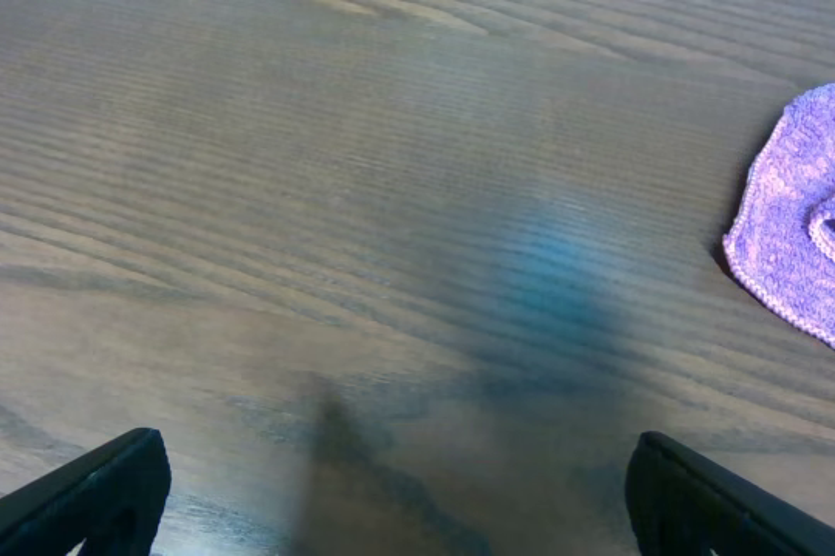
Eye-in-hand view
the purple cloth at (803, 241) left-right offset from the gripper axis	Right 170 millimetres.
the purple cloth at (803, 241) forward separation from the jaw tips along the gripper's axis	122 millimetres.
